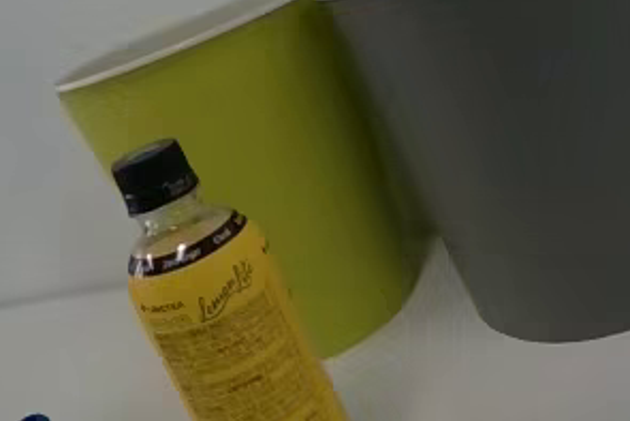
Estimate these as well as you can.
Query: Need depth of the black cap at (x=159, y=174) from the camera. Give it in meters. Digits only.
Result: 0.340
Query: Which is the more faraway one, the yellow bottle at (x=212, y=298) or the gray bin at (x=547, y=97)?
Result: gray bin
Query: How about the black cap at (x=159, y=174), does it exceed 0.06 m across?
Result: no
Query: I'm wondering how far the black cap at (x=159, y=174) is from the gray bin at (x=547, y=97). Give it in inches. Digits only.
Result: 7.6
